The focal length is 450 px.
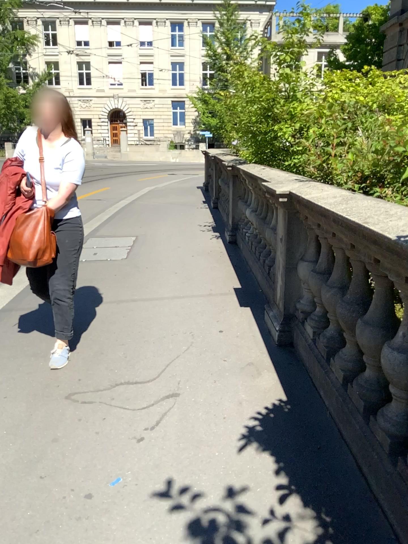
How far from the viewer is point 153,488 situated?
6.01 ft

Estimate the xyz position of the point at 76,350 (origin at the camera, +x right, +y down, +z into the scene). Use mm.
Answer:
(-873, 546, 3068)

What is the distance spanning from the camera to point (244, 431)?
7.12 ft

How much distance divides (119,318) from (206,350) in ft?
3.03

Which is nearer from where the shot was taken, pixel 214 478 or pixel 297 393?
pixel 214 478

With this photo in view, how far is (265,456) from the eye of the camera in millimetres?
1990

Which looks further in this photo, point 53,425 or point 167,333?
point 167,333

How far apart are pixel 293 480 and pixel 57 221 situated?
1.98 m

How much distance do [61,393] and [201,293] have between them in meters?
1.84

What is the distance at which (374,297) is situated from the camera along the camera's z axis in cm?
191

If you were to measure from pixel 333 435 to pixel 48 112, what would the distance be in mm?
2390

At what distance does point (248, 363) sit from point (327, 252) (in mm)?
841

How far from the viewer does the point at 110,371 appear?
2766 millimetres

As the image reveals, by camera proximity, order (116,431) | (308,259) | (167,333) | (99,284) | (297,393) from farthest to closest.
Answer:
1. (99,284)
2. (167,333)
3. (308,259)
4. (297,393)
5. (116,431)

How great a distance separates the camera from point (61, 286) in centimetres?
285

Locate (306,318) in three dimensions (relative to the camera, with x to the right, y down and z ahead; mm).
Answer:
(646, 309, 2883)

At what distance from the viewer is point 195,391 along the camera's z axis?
8.32ft

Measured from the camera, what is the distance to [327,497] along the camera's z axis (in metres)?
1.76

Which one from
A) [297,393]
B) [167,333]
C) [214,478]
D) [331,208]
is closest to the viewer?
[214,478]

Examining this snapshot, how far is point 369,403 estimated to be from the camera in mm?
1930

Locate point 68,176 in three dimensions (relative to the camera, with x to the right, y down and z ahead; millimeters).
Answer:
(-847, -582, 2791)

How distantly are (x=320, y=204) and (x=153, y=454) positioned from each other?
140 cm

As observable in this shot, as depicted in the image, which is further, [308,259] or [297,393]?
[308,259]
